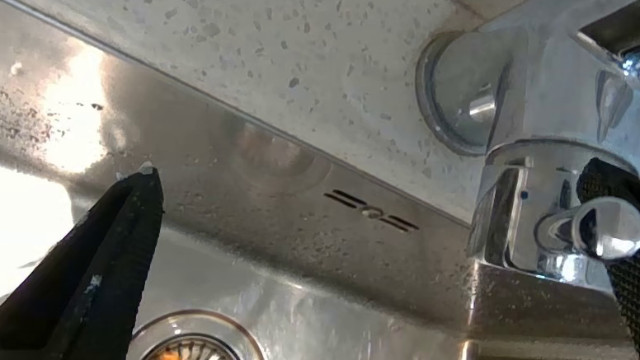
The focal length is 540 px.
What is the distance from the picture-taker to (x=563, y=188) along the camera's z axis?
145mm

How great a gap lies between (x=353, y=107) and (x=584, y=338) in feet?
0.921

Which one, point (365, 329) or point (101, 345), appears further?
point (365, 329)

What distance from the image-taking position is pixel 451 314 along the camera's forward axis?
0.418 meters

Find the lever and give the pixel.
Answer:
(600, 227)

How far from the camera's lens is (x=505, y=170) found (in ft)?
0.517

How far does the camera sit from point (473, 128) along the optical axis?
0.213m

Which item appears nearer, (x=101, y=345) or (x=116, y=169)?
(x=101, y=345)

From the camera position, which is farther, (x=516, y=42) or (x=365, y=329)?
(x=365, y=329)

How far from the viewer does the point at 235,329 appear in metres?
0.400

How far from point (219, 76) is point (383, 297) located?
0.917 ft

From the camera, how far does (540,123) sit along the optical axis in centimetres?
15.4

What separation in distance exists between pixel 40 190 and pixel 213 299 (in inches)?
5.46

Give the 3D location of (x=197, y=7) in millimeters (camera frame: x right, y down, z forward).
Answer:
(-42, -59, 187)

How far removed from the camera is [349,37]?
0.212m

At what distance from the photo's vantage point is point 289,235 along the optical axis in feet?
1.078

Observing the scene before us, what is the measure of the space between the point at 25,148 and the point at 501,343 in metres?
0.382

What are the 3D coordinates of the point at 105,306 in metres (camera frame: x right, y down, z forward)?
(-0.034, 0.020, 0.085)
